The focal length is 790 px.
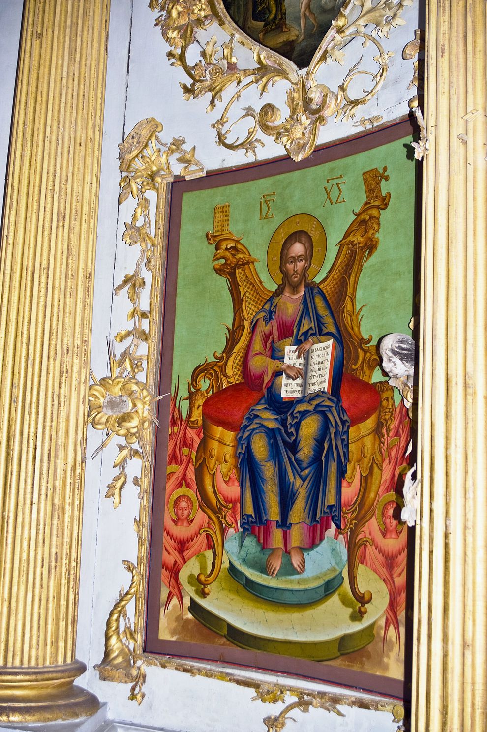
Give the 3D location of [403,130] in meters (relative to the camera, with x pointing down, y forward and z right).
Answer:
(-1.16, 3.88, 0.79)

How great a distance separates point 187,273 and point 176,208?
422mm

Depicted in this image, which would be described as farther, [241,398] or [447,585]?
[241,398]

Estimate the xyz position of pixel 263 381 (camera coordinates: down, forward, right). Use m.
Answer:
(0.08, 4.22, 0.11)

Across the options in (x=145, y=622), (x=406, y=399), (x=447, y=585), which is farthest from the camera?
(x=145, y=622)

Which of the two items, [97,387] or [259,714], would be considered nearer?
[259,714]

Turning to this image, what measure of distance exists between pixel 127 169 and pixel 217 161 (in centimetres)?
59

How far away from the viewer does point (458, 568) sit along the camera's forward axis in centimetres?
293

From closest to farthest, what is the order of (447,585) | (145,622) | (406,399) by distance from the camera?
(447,585) → (406,399) → (145,622)

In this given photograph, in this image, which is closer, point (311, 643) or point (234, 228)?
point (311, 643)

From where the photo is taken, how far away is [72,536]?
4.30 meters

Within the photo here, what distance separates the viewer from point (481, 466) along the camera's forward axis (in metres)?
2.93

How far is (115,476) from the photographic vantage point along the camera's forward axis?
4.48 m

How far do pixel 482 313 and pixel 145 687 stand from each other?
2658 mm

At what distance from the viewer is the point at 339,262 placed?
13.3 feet

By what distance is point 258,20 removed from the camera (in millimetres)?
4586

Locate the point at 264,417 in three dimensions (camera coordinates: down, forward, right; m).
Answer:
(0.27, 4.16, 0.11)

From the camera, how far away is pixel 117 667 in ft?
14.0

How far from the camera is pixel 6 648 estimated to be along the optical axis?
4078 mm

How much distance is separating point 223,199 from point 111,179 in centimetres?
80

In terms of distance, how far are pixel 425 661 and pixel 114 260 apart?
2.90 metres

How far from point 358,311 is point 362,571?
1259 millimetres

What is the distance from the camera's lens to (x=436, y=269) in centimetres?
319
